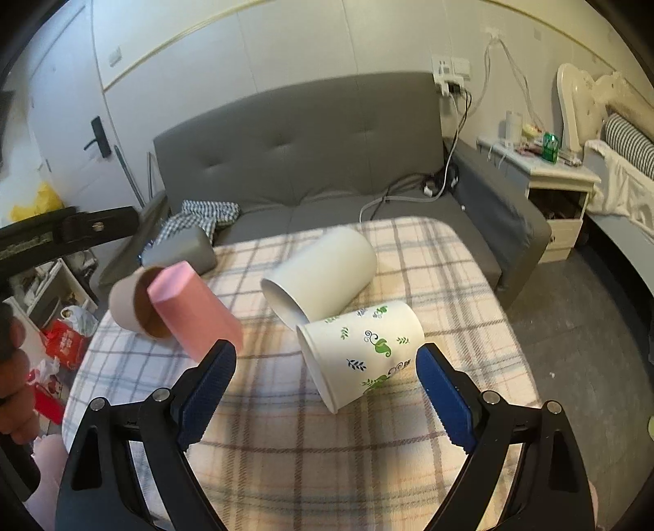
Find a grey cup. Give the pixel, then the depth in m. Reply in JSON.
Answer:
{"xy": [180, 253], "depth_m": 0.306}

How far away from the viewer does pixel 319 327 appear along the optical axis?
16.5 centimetres

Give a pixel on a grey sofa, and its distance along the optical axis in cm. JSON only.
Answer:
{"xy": [311, 163], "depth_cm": 84.0}

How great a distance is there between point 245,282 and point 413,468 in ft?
0.93

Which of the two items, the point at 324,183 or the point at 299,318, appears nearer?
the point at 299,318

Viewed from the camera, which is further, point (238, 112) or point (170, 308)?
point (238, 112)

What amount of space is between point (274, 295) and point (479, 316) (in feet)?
0.68

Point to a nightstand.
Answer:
(548,184)

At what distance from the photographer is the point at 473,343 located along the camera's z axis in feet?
0.65

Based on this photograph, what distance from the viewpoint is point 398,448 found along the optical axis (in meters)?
0.15

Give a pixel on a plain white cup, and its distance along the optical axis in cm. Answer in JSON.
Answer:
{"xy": [321, 282], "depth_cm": 20.8}

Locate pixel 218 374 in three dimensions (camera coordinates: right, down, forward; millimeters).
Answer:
(-44, 41, 90)

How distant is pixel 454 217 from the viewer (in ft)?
2.28

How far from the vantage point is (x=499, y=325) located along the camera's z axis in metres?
0.20

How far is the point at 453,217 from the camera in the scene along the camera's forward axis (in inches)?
27.44

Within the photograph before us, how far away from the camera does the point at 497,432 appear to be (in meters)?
0.05

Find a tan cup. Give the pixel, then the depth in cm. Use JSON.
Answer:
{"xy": [133, 302], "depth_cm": 21.0}

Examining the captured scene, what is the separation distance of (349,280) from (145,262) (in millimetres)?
285

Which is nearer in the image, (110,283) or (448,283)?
(448,283)

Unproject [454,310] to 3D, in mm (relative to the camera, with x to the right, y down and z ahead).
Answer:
(128, 36, 229)

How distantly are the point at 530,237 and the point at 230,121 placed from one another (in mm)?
999

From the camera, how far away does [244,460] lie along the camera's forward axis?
15.4 centimetres
